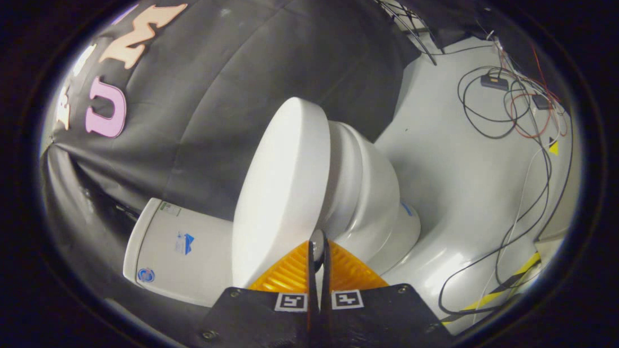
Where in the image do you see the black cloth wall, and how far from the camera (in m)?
(243, 75), 0.495 m

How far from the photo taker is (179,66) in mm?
405

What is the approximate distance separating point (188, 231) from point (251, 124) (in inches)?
17.57

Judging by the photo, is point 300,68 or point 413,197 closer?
point 413,197

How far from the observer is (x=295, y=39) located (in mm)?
445

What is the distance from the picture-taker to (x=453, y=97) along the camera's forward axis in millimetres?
432

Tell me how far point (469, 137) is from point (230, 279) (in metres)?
0.77

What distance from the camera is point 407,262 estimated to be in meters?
0.35

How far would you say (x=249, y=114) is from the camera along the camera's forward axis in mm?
582

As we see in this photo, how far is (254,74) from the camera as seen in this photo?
1.639 ft

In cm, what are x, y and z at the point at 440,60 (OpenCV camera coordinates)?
(58.2, -58.9, 51.4)

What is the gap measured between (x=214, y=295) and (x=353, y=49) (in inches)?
37.06

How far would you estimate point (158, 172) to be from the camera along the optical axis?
617mm

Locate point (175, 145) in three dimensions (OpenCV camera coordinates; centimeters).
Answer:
(-52.3, -12.5, 58.0)

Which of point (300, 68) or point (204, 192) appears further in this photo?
point (204, 192)

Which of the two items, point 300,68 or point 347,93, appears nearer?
point 300,68

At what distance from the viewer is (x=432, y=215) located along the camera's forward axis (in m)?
0.38

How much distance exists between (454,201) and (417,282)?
234 millimetres
